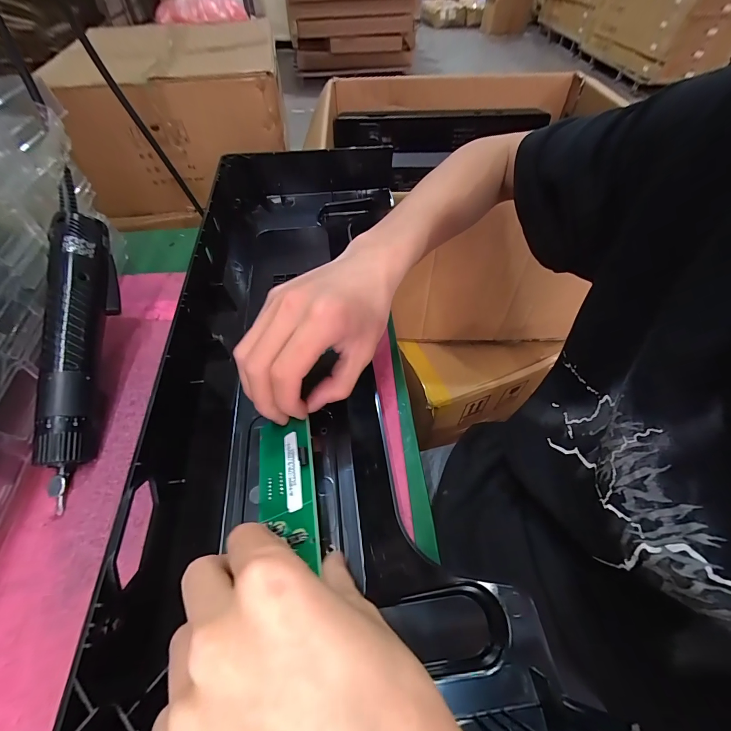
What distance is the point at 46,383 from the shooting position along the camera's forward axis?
239 mm

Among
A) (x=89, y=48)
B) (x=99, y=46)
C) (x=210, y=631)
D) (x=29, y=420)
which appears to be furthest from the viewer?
(x=99, y=46)

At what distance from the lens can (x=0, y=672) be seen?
180 mm

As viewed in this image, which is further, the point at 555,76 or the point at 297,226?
the point at 555,76

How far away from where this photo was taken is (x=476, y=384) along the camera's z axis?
1.977ft

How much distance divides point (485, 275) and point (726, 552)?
1.322 ft

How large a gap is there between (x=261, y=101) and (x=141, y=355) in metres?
0.718

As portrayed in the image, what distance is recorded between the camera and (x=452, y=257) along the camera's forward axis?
467mm

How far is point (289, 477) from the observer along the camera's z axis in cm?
21.7

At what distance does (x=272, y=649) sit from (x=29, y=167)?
395 millimetres

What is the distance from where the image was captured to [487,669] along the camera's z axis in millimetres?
165

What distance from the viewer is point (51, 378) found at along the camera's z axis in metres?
0.240

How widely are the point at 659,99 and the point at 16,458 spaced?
50.3 centimetres

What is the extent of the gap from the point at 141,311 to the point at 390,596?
33.6 centimetres

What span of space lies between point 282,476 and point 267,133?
35.52 inches

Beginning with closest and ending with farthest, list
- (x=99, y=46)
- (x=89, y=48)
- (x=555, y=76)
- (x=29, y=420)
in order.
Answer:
(x=29, y=420), (x=89, y=48), (x=555, y=76), (x=99, y=46)

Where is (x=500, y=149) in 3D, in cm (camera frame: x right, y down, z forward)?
(13.0, -20.9, 33.1)

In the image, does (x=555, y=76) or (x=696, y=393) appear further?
(x=555, y=76)

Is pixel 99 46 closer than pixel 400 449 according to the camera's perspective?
No

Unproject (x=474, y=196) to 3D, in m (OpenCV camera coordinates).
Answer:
(0.102, -0.159, 0.322)

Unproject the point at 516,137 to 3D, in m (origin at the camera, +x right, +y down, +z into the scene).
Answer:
(0.153, -0.230, 0.346)

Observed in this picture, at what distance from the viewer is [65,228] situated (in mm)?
265

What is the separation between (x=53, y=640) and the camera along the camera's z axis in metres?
0.188
